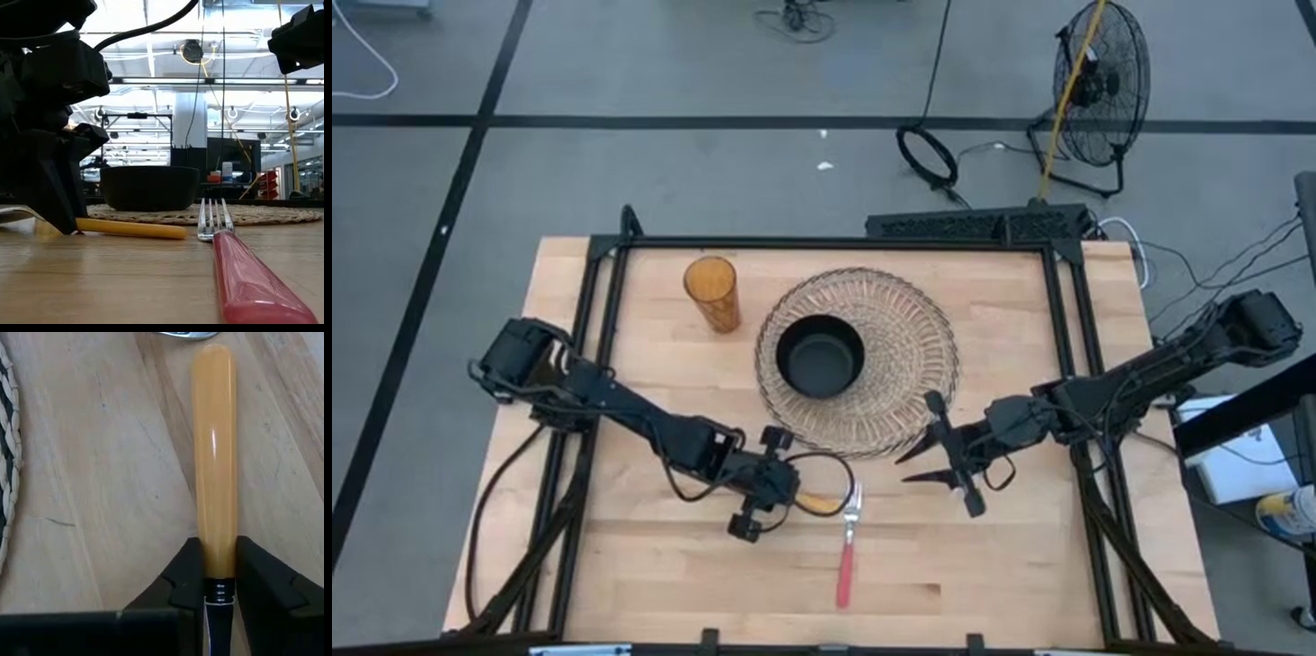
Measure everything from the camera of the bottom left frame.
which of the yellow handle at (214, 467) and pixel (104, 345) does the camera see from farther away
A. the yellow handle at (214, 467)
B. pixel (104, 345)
B
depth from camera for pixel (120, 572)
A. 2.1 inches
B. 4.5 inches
B
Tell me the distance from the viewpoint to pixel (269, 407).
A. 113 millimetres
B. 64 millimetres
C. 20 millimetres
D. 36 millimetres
A
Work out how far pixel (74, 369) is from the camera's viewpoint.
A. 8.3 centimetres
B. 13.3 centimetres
B
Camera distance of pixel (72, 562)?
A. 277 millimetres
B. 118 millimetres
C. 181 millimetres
B
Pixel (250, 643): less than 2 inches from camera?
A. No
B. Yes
A
